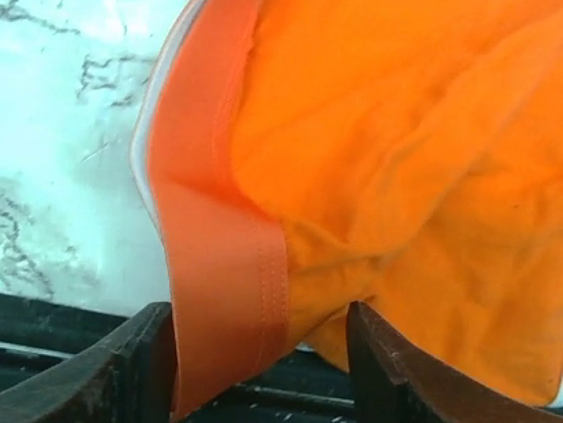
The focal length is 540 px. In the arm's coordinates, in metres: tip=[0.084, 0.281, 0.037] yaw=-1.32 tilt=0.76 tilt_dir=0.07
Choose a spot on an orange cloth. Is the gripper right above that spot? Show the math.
Orange cloth: at (412, 86)
Where the gripper would land: (262, 318)
Gap right in the picture ≈ 0.043 m
Gap up in the picture ≈ 0.064 m
Picture right, in the arm's axes = (cos(yaw), sin(yaw)) = (cos(-1.32), sin(-1.32)) = (0.248, -0.969)
Picture up, in the arm's axes = (-sin(yaw), cos(yaw)) = (0.969, 0.248)
Move = gap right × picture right + gap up × picture up = 0.043 × (0.248, -0.969) + 0.064 × (0.969, 0.248) = (0.073, -0.026) m
Target = tip + move = (0.084, 0.281) + (0.073, -0.026) = (0.157, 0.255) m
Length of the move = √(0.073² + (-0.026)²) = 0.077 m
Lined up (within 0.02 m)? 0.077 ≥ 0.02, so no
